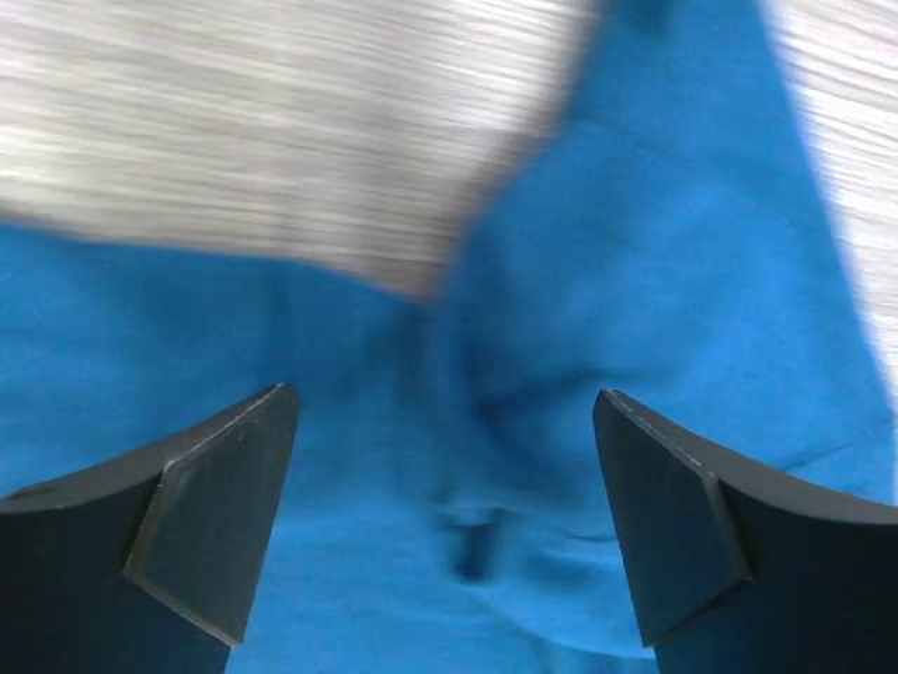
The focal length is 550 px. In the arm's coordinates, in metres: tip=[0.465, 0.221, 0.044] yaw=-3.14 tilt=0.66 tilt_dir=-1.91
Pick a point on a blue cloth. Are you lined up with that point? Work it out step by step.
Blue cloth: at (655, 259)
Going straight down, the gripper lands at: (426, 380)
Error right in the image ≈ 0.076 m
Error up in the image ≈ 0.035 m
Image right, in the arm's axes = (cos(yaw), sin(yaw)) = (cos(-3.14), sin(-3.14)) = (-1.000, -0.002)
Image up, in the arm's axes = (-sin(yaw), cos(yaw)) = (0.002, -1.000)
Move = error right × image right + error up × image up = 0.076 × (-1.000, -0.002) + 0.035 × (0.002, -1.000) = (-0.076, -0.035) m
New position = tip + move = (0.465, 0.221) + (-0.076, -0.035) = (0.389, 0.186) m
Distance to move = √((-0.076)² + (-0.035)²) = 0.084 m
Lined up (within 0.02 m)? 0.084 ≥ 0.02, so no
